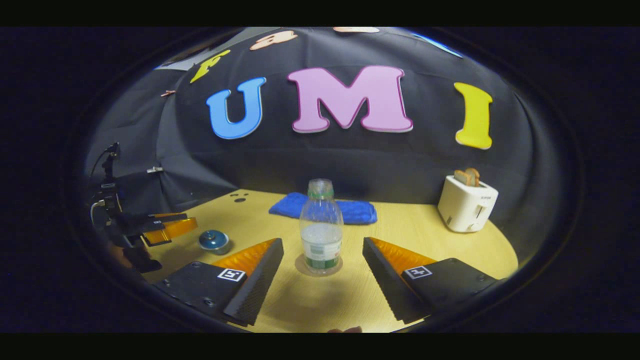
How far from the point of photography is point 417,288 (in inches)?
2.05

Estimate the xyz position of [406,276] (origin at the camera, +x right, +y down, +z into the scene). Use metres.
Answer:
(0.049, 0.059, 0.066)

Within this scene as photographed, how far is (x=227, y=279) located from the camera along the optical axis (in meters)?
0.059

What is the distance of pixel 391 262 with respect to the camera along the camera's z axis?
91 millimetres

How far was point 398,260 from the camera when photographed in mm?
92

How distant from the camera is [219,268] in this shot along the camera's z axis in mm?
67

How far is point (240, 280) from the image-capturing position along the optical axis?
62mm

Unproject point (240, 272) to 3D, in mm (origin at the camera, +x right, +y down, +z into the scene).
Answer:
(-45, 57, 69)

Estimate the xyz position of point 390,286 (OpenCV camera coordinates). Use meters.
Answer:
(0.044, 0.073, 0.074)

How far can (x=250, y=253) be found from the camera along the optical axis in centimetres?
10.6

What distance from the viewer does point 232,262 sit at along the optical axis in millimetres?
87

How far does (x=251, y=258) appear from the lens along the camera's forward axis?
9.7 cm
